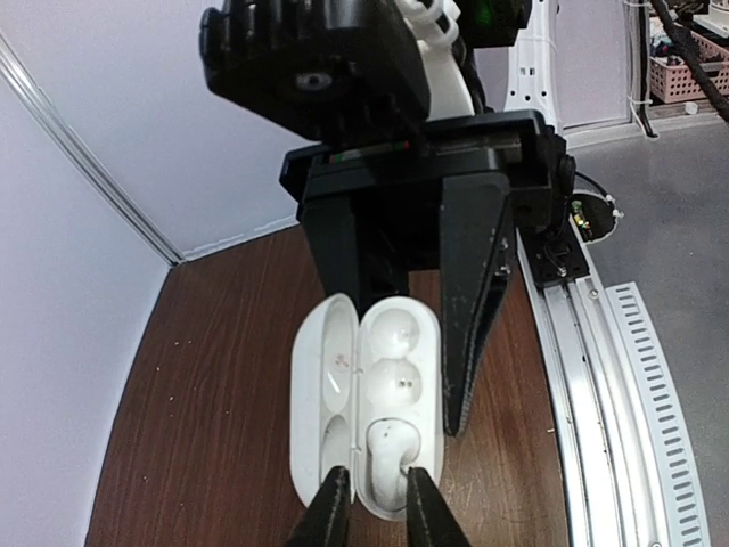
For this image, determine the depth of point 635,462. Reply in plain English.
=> Along the camera's viewing axis, point 635,462 is 26.9 cm out.
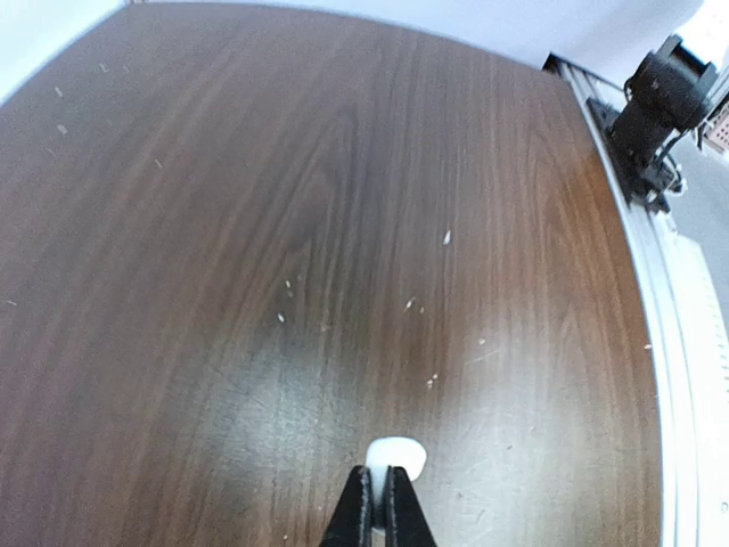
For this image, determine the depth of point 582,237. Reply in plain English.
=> Along the camera's viewing axis, point 582,237 is 28.8 cm out.
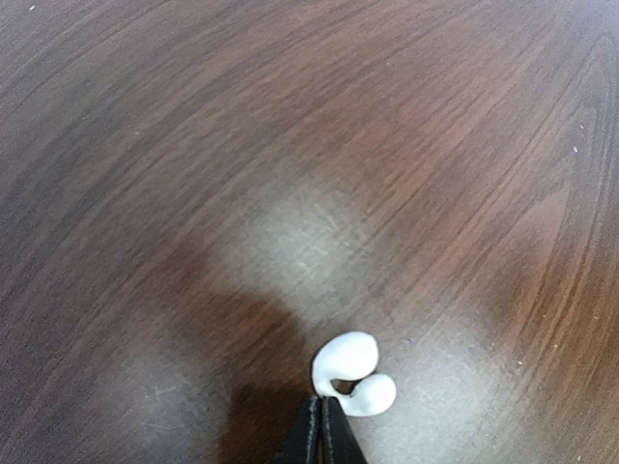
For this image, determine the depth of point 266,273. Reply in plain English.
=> Along the camera's viewing axis, point 266,273 is 10.2 cm out.
